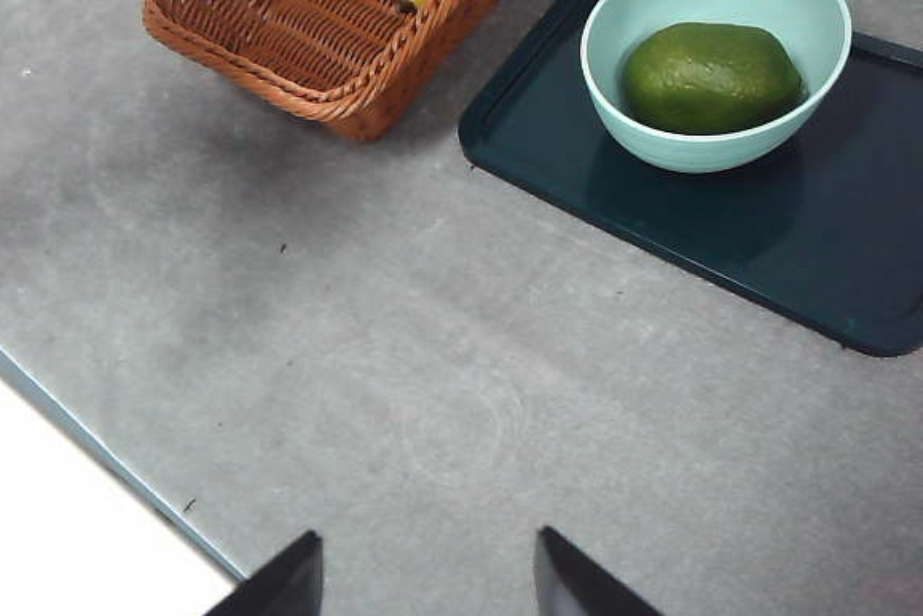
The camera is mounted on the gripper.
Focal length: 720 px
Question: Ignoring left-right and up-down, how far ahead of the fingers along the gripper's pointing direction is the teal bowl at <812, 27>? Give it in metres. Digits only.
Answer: 0.273

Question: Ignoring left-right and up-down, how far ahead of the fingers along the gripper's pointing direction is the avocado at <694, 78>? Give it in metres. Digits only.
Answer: 0.268

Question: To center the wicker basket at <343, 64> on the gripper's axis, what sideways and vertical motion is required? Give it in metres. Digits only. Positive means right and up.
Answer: -0.053, 0.094

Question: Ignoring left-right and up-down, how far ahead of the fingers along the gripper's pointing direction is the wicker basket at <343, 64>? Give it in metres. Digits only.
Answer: 0.402

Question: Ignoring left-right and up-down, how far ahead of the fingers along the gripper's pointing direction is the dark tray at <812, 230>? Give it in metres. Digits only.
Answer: 0.249

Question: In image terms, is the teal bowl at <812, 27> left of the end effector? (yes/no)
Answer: No.

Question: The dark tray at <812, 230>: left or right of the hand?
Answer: right

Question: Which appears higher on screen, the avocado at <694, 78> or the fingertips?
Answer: The avocado at <694, 78>.

